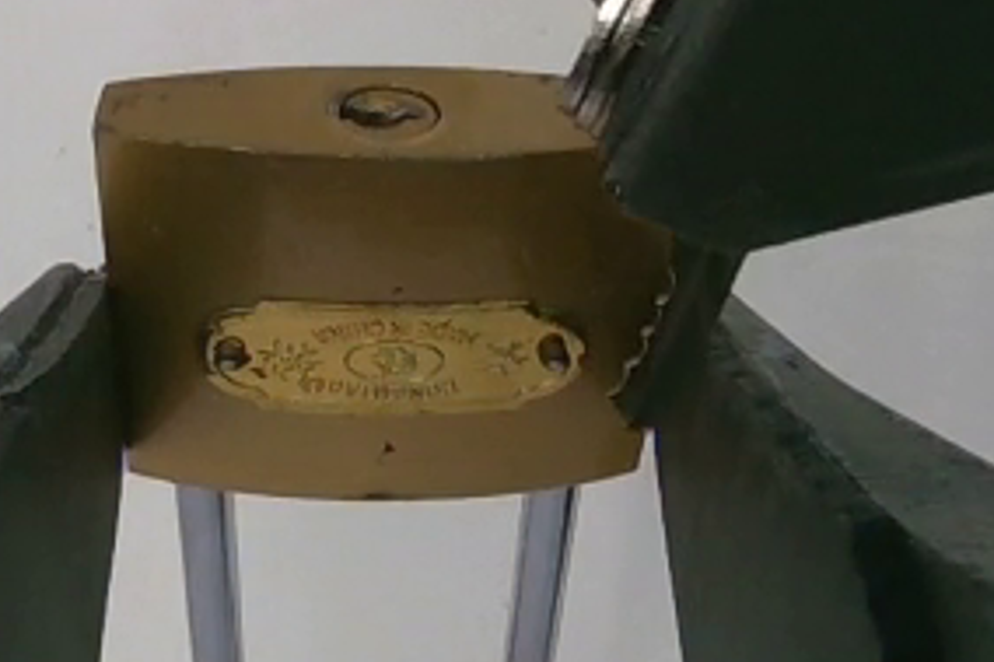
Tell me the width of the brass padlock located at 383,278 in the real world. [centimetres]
Around 5.5 cm, I'd say.
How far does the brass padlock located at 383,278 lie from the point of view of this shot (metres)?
Roughly 0.130 m.
